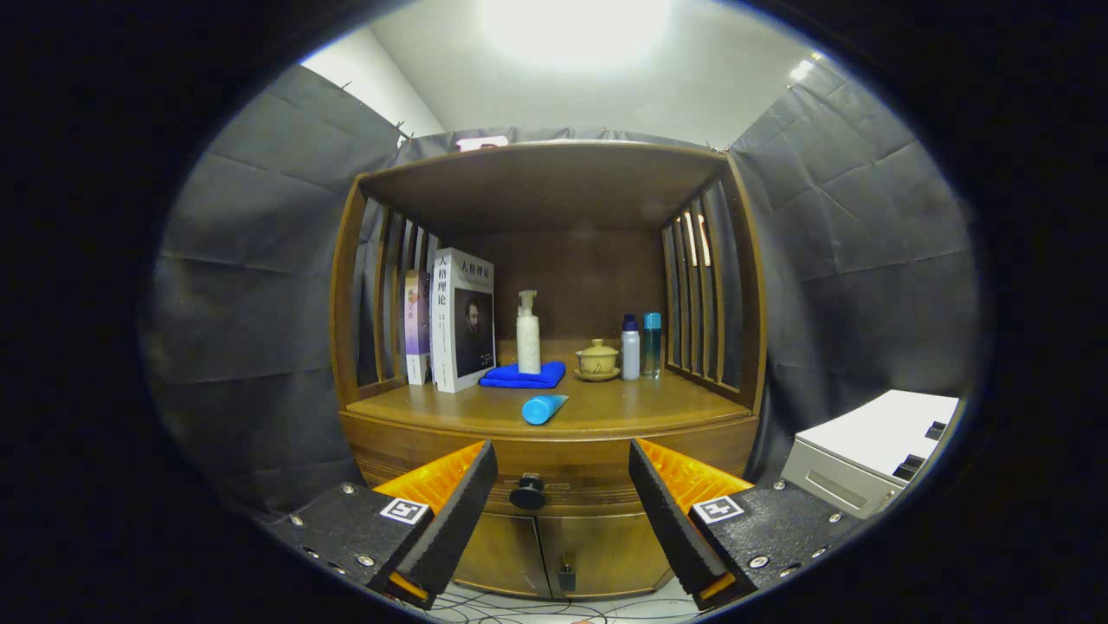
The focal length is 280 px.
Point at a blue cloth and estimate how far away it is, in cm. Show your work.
Location: (502, 378)
Endpoints: (480, 379), (565, 374)
Apparent size = √((565 − 480)² + (379 − 374)²) = 85 px
Actual size ≈ 15.6 cm
Distance from the camera = focal length × actual size ÷ apparent size = 280 × 15.6 ÷ 85 = 51.4 cm
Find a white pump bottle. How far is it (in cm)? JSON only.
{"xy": [525, 319], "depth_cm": 53.8}
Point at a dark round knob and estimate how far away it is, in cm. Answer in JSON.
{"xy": [525, 497], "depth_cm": 23.3}
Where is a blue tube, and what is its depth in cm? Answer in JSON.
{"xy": [544, 404], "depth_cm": 29.8}
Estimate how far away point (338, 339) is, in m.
0.294
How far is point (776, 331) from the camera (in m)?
0.953
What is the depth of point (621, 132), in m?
1.496
